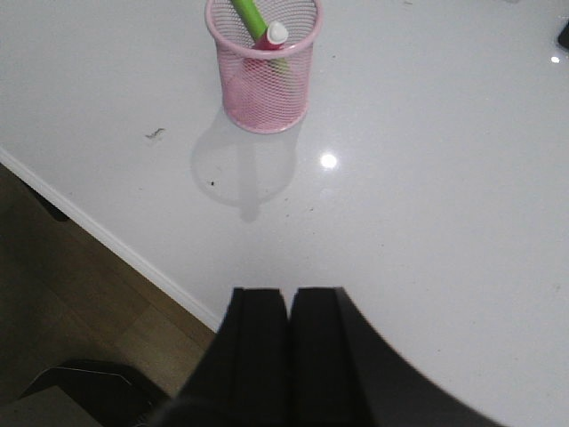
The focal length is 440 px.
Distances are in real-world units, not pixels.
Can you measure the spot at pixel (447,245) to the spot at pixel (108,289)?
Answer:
1010 millimeters.
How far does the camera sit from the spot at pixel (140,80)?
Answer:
426 millimeters.
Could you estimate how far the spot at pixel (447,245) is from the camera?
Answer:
355 millimeters.
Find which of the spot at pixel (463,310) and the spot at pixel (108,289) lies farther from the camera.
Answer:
The spot at pixel (108,289).
